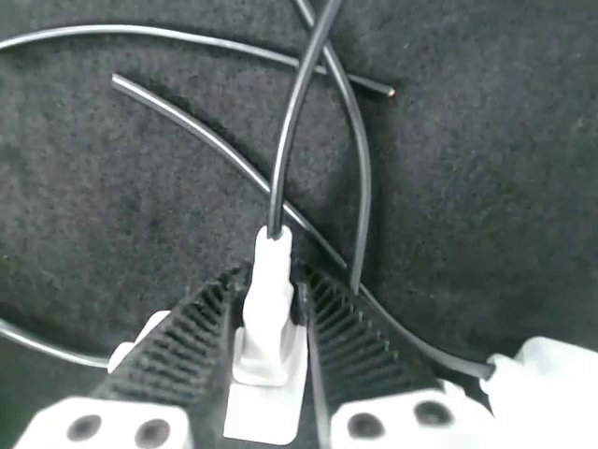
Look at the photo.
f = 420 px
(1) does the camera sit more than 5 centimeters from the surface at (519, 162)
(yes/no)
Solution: yes
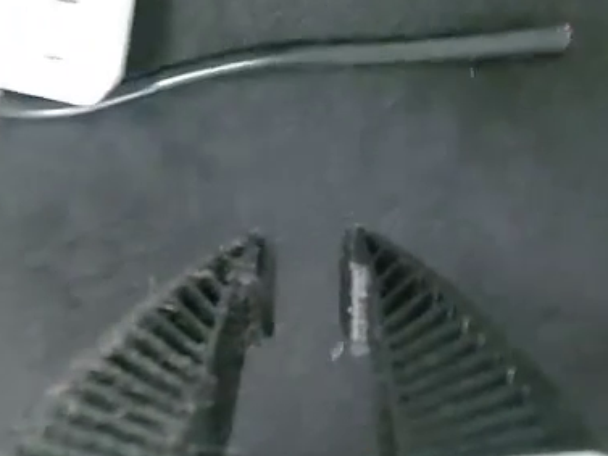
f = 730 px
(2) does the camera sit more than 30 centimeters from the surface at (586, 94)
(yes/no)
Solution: no
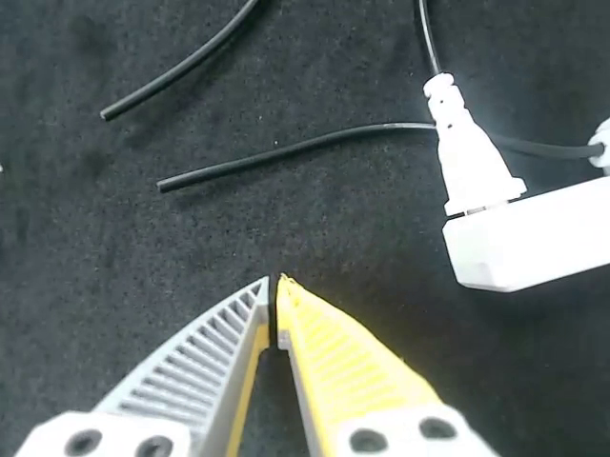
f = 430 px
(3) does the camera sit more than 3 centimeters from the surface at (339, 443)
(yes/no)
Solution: yes
